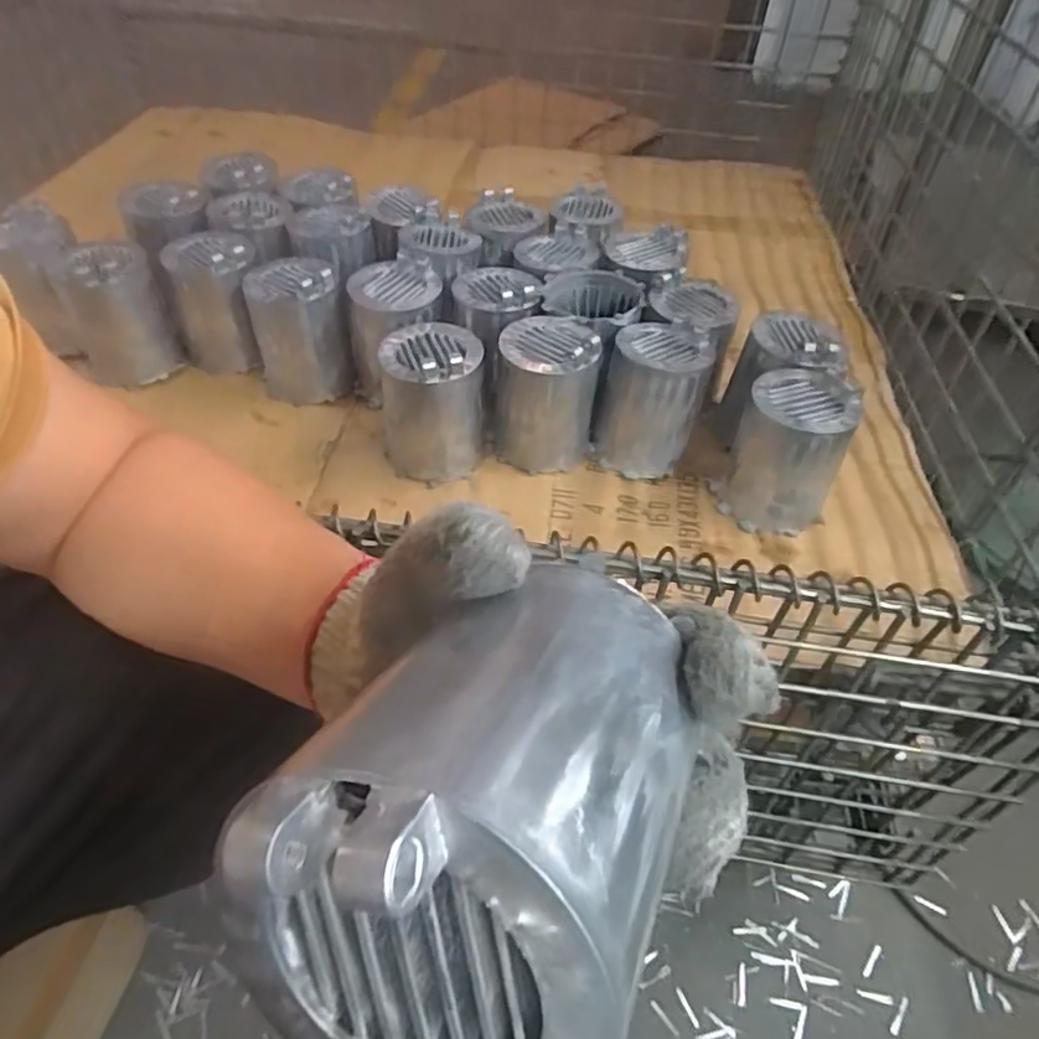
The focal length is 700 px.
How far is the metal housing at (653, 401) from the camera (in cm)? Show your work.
Endpoints: (674, 323), (633, 480)
True size ≈ 15.1 cm
Size in the image = sqrt((674 - 633)^2 + (480 - 323)^2) = 162 px
Depth = focal length * true size / size in the image = 700 * 15.1 / 162 = 65.2 cm
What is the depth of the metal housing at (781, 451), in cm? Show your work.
Endpoints: (816, 370), (762, 532)
True size ≈ 14.7 cm
Size in the image = sqrt((816 - 762)^2 + (532 - 370)^2) = 171 px
Depth = focal length * true size / size in the image = 700 * 14.7 / 171 = 60.2 cm
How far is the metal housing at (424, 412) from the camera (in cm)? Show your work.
Endpoints: (430, 322), (430, 483)
True size ≈ 14.5 cm
Size in the image = 483 - 322 = 161 px
Depth = focal length * true size / size in the image = 700 * 14.5 / 161 = 63.0 cm
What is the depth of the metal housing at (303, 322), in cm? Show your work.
Endpoints: (286, 257), (311, 405)
True size ≈ 15.0 cm
Size in the image = sqrt((311 - 286)^2 + (405 - 257)^2) = 150 px
Depth = focal length * true size / size in the image = 700 * 15.0 / 150 = 70.0 cm
